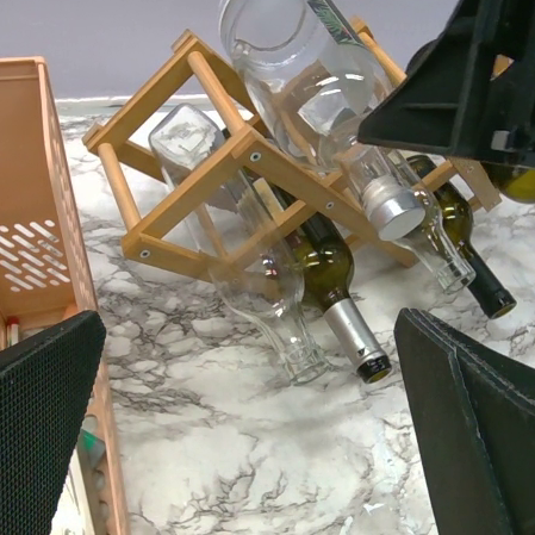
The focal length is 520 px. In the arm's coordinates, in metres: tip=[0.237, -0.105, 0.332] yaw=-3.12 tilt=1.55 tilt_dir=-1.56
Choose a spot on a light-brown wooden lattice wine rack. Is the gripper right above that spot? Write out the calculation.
Light-brown wooden lattice wine rack: at (241, 154)
Going straight down, the gripper lands: below the image
Error right in the image ~ 0.003 m
Error up in the image ~ 0.178 m
Image right, in the arm's axes = (cos(yaw), sin(yaw)) = (cos(-3.12), sin(-3.12)) = (-1.000, -0.022)
Image up, in the arm's axes = (-sin(yaw), cos(yaw)) = (0.022, -1.000)
Move = error right * image right + error up * image up = 0.003 * (-1.000, -0.022) + 0.178 * (0.022, -1.000) = (0.001, -0.178) m
Goal = tip + move = (0.237, -0.105) + (0.001, -0.178) = (0.238, -0.283) m
Distance to move = sqrt(0.001**2 + (-0.178)**2) = 0.178 m
Lined up (within 0.02 m)? 0.178 >= 0.02, so no
